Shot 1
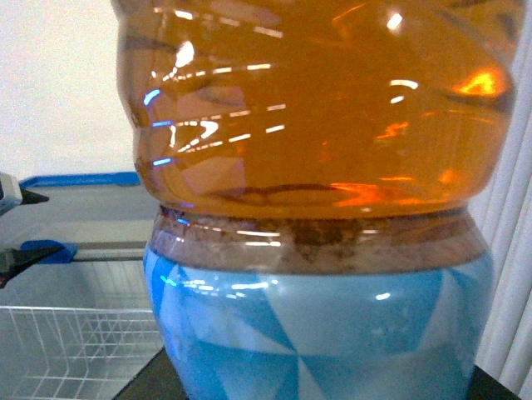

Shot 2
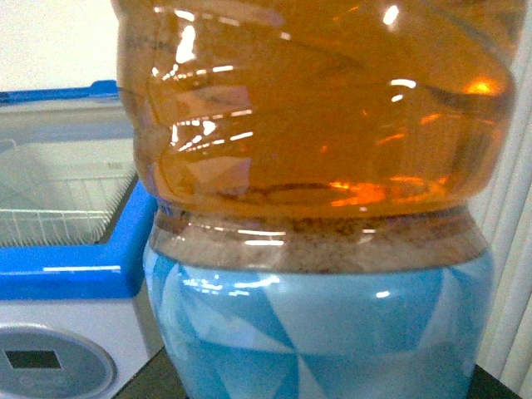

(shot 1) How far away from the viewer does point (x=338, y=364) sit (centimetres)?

around 7.1 cm

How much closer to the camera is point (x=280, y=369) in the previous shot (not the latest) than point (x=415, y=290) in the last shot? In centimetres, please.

4.8 cm

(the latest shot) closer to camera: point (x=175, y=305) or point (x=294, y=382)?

point (x=294, y=382)

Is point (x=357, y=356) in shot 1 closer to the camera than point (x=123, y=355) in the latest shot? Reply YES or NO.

YES

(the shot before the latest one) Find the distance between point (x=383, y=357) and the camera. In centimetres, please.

around 7.2 cm

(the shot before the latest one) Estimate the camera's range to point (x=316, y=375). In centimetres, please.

around 7.1 cm

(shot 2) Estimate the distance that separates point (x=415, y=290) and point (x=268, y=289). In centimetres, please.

around 6.2 cm

